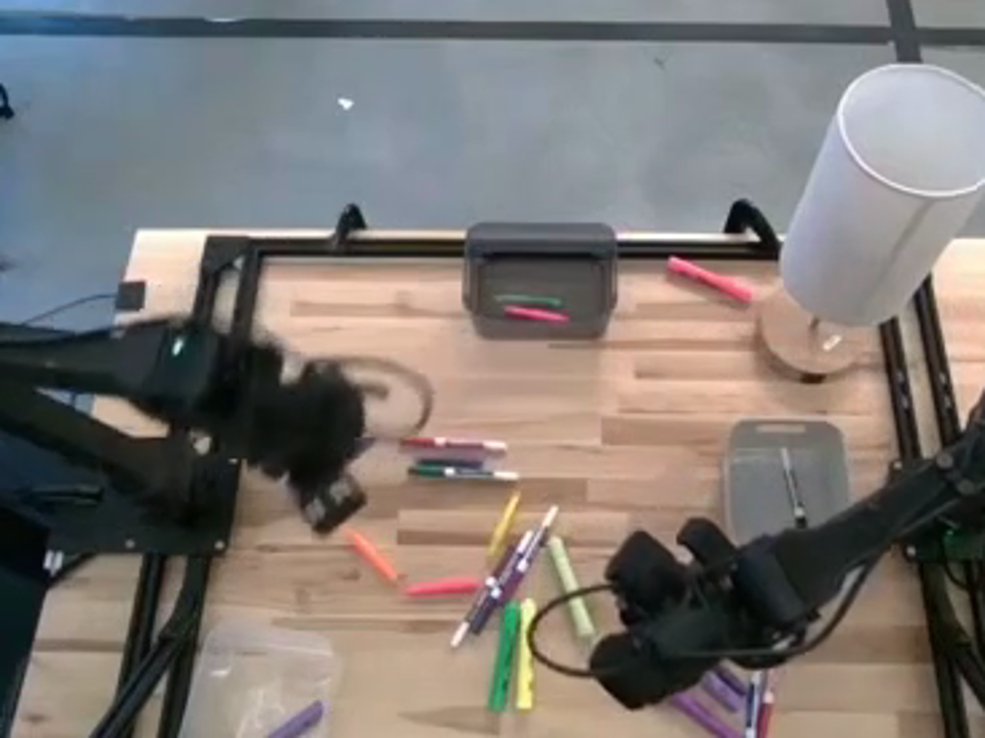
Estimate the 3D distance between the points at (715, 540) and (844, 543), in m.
0.197
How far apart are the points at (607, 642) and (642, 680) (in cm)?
9.5
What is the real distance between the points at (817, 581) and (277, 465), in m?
0.460
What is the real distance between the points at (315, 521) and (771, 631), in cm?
39.8
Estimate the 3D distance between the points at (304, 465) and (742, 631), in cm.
40.6
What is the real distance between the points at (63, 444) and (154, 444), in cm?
10.2
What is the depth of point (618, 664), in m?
0.758
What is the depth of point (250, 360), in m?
0.671
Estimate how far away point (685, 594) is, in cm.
75.1
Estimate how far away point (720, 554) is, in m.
0.829
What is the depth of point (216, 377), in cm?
64.0
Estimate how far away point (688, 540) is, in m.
0.823
